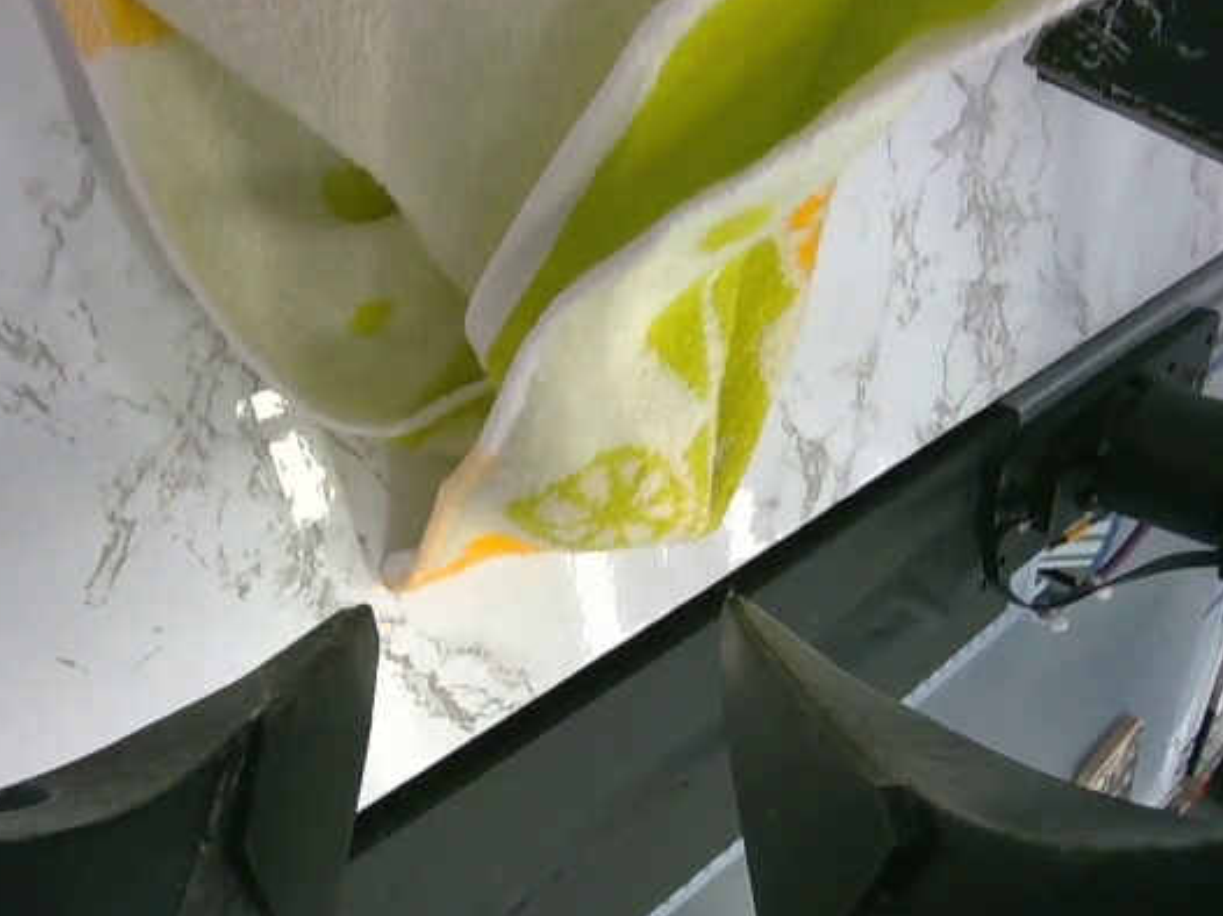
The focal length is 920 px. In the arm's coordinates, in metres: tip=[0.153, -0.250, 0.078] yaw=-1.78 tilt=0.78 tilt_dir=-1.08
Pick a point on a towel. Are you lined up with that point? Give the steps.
Towel: pixel (542, 242)
Spot straight below the gripper: (349, 497)
Gap right in the picture ≈ 0.006 m
Gap up in the picture ≈ 0.059 m
Picture right, in the arm's axes = (cos(yaw), sin(yaw)) = (cos(-1.78), sin(-1.78)) = (-0.208, -0.978)
Picture up, in the arm's axes = (-sin(yaw), cos(yaw)) = (0.978, -0.208)
Move = gap right × picture right + gap up × picture up = 0.006 × (-0.208, -0.978) + 0.059 × (0.978, -0.208) = (0.056, -0.018) m
New position = tip + move = (0.153, -0.250) + (0.056, -0.018) = (0.209, -0.268) m
Distance to move = √(0.056² + (-0.018)²) = 0.059 m
Lined up (within 0.02 m)? 0.059 ≥ 0.02, so no
